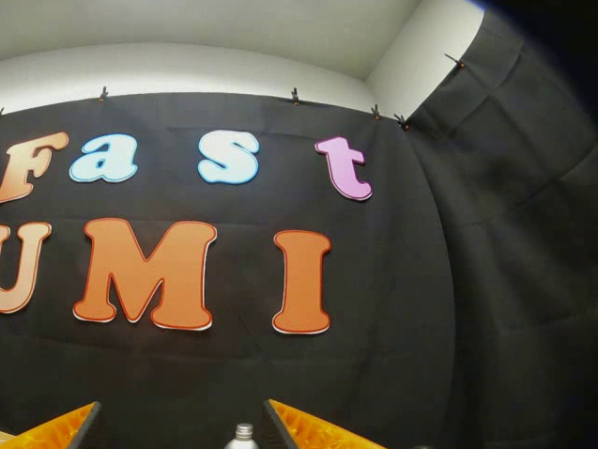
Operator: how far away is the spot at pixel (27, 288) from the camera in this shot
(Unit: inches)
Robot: 24.1 inches
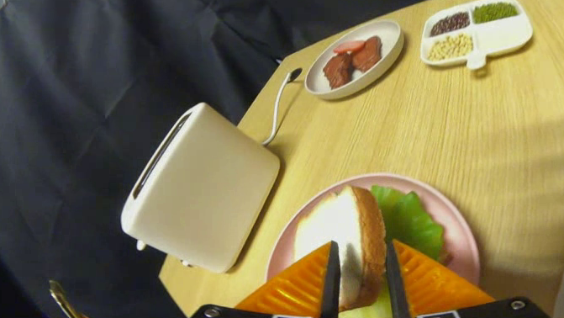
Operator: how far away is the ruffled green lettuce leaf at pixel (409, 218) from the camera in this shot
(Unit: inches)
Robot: 8.0 inches
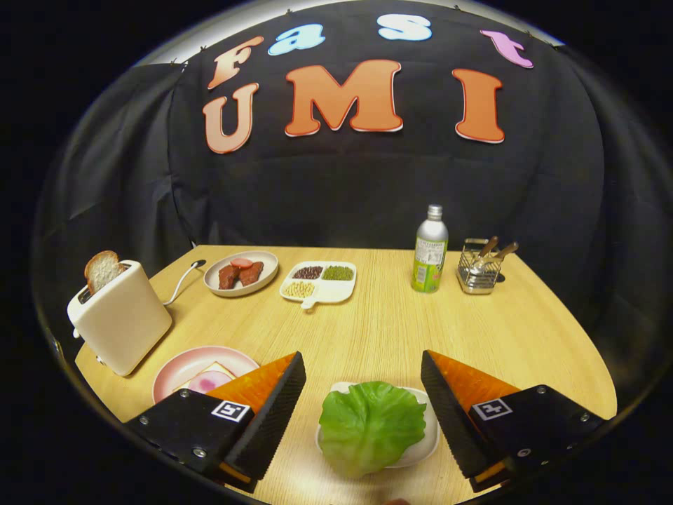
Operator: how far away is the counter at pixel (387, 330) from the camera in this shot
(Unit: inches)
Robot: 14.3 inches
